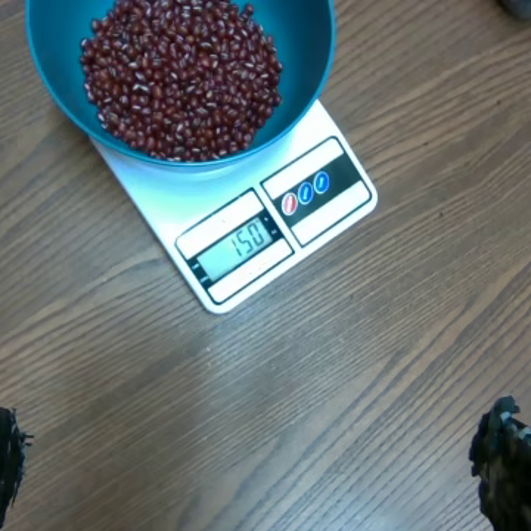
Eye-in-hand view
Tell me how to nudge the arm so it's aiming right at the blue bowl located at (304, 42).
3.1 cm to the right / 6.7 cm up

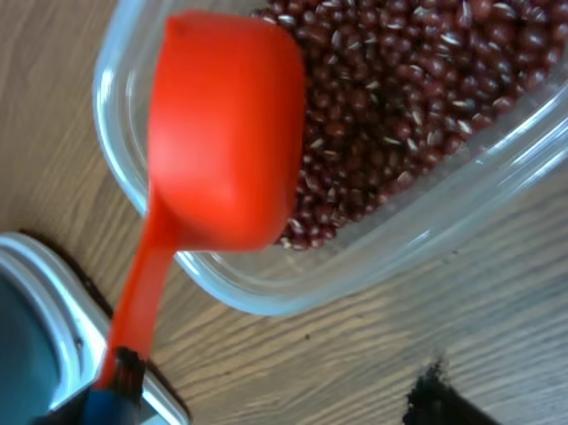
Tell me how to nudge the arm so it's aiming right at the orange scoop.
1.4 cm to the left / 5.1 cm up

